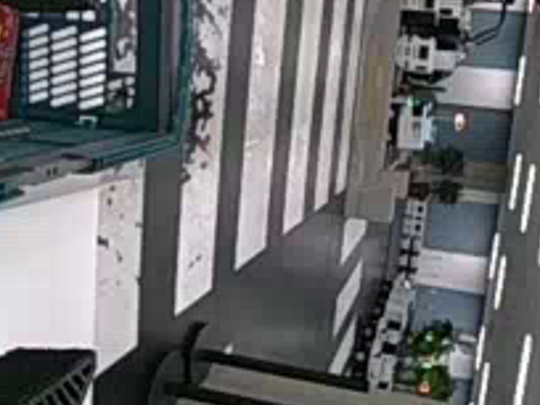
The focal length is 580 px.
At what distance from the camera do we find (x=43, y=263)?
1.920 feet

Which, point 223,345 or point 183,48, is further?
point 223,345

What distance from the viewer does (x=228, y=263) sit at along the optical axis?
10.739ft

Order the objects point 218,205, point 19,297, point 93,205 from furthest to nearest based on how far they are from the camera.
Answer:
point 218,205
point 93,205
point 19,297

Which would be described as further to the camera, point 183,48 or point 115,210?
point 115,210

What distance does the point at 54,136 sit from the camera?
1.413ft

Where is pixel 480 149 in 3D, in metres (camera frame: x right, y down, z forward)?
(5.126, -1.286, 13.563)

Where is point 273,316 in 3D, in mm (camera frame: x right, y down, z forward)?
(40, 854, 4362)

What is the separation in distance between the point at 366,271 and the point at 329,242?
150.12 inches

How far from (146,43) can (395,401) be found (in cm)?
288.4

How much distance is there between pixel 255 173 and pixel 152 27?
3016mm

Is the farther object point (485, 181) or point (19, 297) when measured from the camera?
point (485, 181)

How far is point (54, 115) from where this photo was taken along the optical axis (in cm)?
49.6

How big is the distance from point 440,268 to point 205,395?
1250.5 centimetres

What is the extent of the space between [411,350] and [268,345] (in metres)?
7.02

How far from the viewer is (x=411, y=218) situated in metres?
14.04

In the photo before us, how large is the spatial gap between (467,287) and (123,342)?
12.91 metres

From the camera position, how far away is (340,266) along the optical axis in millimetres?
6979

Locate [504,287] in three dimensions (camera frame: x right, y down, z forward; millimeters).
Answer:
(4769, 1728, 11386)

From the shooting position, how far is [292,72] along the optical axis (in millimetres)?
3880

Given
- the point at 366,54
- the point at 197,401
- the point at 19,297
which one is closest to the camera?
the point at 19,297

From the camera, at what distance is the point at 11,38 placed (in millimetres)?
440

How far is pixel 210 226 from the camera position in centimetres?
294.7
